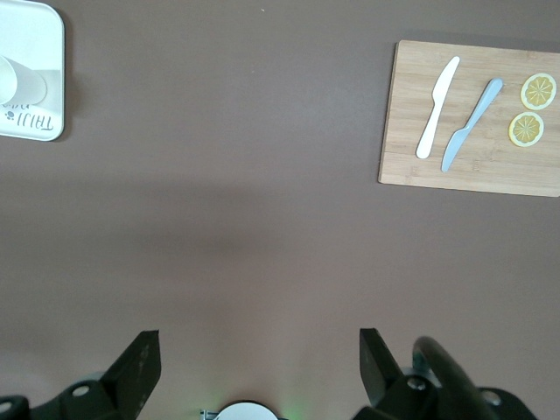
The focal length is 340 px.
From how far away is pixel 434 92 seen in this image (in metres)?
0.57

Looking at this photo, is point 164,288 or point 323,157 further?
point 164,288

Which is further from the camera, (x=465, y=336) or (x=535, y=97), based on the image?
(x=465, y=336)

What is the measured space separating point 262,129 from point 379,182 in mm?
232

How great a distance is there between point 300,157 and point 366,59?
0.20 metres

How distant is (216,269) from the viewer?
0.65 metres

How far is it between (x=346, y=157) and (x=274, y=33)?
245mm

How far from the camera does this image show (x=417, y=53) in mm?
565

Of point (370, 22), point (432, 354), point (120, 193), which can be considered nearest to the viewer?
point (432, 354)

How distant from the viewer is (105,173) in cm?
61.3

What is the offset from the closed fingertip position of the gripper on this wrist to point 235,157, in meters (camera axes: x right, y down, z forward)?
(-0.072, -0.157, 0.444)

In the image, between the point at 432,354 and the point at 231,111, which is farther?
the point at 231,111

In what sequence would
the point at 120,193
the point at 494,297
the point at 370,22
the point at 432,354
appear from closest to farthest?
1. the point at 432,354
2. the point at 370,22
3. the point at 120,193
4. the point at 494,297

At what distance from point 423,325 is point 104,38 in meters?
0.79

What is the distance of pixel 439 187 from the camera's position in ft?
1.99

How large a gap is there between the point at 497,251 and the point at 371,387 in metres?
0.64

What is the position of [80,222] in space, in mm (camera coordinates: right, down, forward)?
(-379, 21, 630)

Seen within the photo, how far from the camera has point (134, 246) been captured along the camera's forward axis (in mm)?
639

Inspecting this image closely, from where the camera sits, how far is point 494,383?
698mm

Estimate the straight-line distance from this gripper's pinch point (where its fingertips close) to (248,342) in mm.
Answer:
556

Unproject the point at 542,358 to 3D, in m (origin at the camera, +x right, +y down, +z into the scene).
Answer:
(0.533, 0.300, 0.686)

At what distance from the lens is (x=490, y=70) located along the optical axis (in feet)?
1.87

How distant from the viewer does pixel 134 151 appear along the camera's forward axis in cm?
60.5

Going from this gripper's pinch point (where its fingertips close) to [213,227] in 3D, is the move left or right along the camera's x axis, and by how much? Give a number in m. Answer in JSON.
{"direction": "left", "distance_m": 0.116}

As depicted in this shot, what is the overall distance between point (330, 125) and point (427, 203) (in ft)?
0.76

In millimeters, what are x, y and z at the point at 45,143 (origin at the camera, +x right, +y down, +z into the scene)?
(-424, -121, 602)

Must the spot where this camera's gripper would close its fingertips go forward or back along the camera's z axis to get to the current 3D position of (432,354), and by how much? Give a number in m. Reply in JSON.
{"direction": "back", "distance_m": 0.050}
